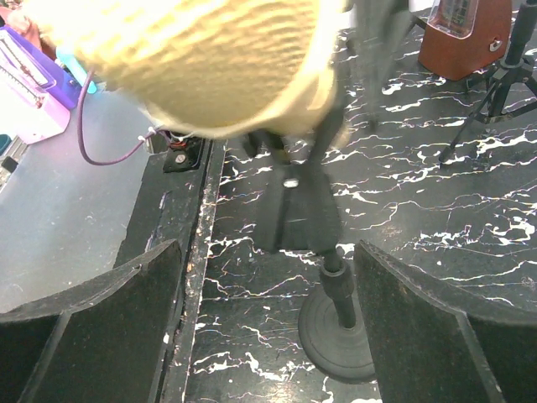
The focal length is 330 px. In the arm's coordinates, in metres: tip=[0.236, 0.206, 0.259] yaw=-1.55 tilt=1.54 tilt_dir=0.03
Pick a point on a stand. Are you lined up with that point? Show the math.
Stand: at (515, 67)
Spot straight below the gripper: (328, 368)
Gap right in the image ≈ 0.255 m
Gap up in the image ≈ 0.276 m
Image right, in the arm's axes = (cos(yaw), sin(yaw)) = (cos(-1.55), sin(-1.55)) = (0.021, -1.000)
Image up, in the arm's axes = (-sin(yaw), cos(yaw)) = (1.000, 0.021)
Move = gap right × image right + gap up × image up = 0.255 × (0.021, -1.000) + 0.276 × (1.000, 0.021) = (0.281, -0.249) m
New position = tip + move = (0.236, 0.206) + (0.281, -0.249) = (0.517, -0.043) m
Distance to move = √(0.281² + (-0.249)²) = 0.375 m
Lined up (within 0.02 m)? 0.375 ≥ 0.02, so no
